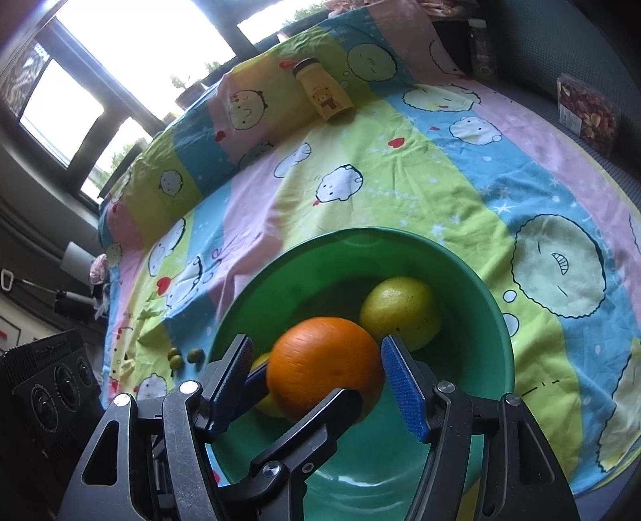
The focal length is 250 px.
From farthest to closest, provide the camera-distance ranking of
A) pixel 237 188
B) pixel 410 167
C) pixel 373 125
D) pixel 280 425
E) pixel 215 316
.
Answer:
pixel 237 188 > pixel 373 125 > pixel 215 316 > pixel 410 167 > pixel 280 425

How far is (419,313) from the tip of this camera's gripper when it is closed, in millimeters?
67

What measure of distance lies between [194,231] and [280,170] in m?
0.226

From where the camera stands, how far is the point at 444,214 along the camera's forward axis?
0.223 m

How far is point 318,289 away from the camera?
0.222 meters

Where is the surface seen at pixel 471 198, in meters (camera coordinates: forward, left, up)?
(0.217, -0.162, 0.081)

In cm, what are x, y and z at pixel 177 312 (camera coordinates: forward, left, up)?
(31.9, 20.8, -5.7)

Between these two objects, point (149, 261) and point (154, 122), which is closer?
point (149, 261)

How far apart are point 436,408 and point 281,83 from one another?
57.1 cm

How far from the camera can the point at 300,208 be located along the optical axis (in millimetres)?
328

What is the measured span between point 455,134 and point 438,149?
0.172 ft

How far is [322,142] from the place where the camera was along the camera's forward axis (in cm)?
38.1

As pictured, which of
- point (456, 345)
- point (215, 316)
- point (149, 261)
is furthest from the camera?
point (149, 261)

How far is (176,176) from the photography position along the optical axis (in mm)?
520

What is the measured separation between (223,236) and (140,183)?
0.406 metres

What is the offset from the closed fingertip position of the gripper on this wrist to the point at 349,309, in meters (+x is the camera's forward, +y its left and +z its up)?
(0.088, -0.027, 0.006)

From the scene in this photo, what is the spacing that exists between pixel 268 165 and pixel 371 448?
1.484 feet

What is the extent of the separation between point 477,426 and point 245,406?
12.3 cm

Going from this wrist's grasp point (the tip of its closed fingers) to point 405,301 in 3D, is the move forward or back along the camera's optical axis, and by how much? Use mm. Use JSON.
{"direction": "forward", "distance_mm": 22}

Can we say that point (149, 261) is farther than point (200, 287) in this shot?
Yes

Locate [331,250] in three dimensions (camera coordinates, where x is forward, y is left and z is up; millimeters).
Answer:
(189, -10, 18)

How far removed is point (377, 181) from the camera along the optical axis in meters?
0.285

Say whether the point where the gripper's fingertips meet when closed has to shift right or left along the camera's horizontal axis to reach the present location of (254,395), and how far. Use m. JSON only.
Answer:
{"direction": "left", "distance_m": 0.039}

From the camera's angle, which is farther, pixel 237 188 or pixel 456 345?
pixel 237 188

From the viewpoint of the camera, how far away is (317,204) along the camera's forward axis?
308mm

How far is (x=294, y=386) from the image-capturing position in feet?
0.334

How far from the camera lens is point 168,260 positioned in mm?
453
